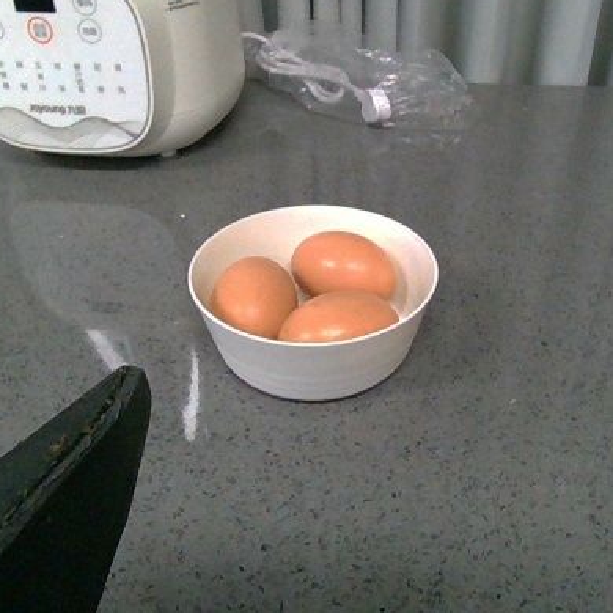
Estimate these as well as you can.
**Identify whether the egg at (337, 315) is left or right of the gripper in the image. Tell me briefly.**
For the egg at (337, 315), it's left.

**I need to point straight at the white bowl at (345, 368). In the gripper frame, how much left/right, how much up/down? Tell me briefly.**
Shift 0.7 centimetres to the left and 11.0 centimetres down.

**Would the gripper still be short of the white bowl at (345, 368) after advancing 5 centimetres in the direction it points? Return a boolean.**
True

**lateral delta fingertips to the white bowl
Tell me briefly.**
Close to 0.7 centimetres to the left.

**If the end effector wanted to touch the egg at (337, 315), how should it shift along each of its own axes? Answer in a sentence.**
Move the gripper 1.0 centimetres to the left, 9.5 centimetres down and 14.6 centimetres forward.

